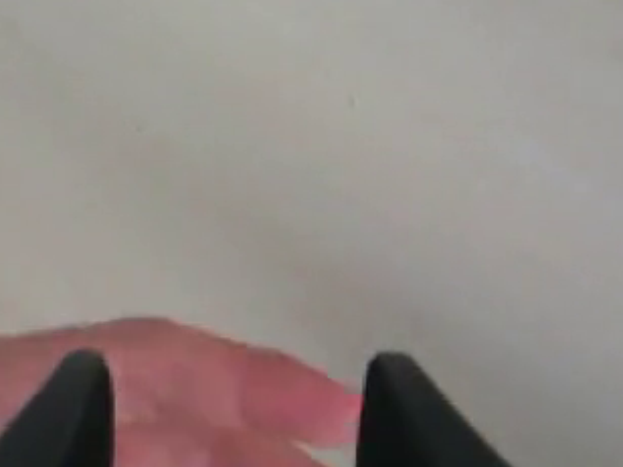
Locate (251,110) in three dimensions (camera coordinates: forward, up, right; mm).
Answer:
(437, 55, -26)

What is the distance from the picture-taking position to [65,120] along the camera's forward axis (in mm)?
438

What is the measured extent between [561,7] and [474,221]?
0.453ft

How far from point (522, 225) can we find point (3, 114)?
23.1cm

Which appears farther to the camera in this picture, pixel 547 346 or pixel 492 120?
pixel 492 120

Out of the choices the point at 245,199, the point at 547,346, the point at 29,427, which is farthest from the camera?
the point at 245,199

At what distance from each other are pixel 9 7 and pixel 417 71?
20.8 cm

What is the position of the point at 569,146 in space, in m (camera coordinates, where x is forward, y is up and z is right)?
(0.419, 0.036, 0.106)

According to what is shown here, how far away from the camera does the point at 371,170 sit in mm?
414

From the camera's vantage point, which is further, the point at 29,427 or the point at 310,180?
the point at 310,180

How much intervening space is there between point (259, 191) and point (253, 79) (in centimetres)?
6.7

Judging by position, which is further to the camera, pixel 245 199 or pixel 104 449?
pixel 245 199

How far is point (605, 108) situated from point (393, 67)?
0.302 ft

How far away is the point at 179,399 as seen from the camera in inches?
8.04

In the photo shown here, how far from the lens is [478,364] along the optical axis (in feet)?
1.175

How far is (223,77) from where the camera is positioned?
451 mm

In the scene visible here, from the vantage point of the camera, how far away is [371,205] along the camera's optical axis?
1.322 feet

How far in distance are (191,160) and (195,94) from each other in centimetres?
4.0

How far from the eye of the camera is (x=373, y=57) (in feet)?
1.495

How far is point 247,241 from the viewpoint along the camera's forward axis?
394mm

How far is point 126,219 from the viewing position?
0.403 m

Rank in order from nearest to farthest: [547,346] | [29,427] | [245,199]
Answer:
[29,427]
[547,346]
[245,199]

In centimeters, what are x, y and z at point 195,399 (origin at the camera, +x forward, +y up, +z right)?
(20.5, -3.4, -2.4)
